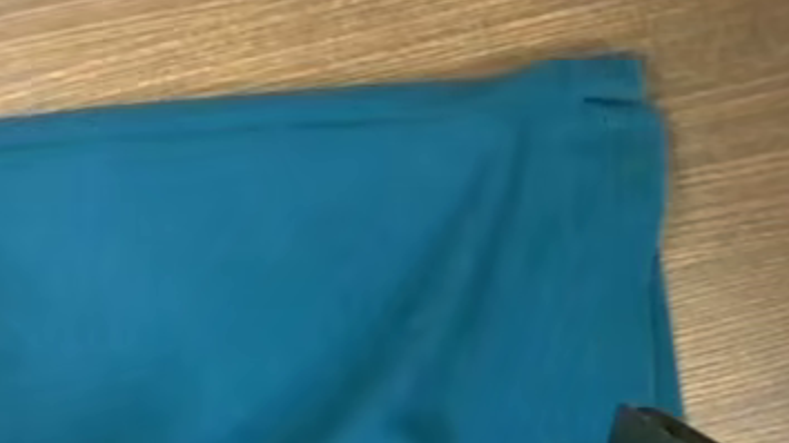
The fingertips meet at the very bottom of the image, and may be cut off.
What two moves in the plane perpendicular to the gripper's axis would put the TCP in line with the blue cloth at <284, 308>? You'd move 1.1 cm left and 9.5 cm down.
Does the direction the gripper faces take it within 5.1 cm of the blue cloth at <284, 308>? No.
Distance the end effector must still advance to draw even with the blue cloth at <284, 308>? 16.4 cm from the fingertips.
